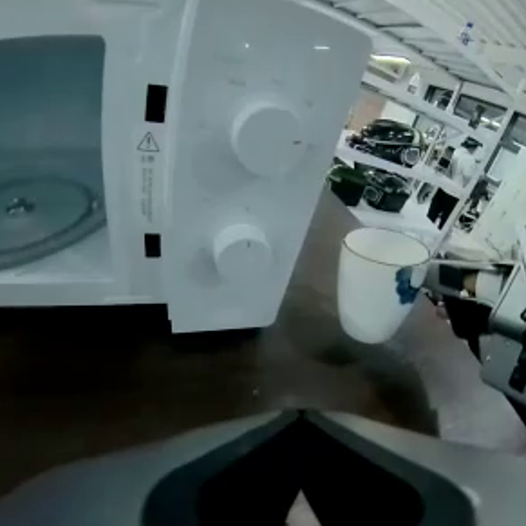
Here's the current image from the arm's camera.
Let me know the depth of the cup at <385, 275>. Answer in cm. 23.3 cm
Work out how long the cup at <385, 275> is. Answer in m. 0.127 m
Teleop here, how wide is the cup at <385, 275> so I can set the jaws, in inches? 3.1 in
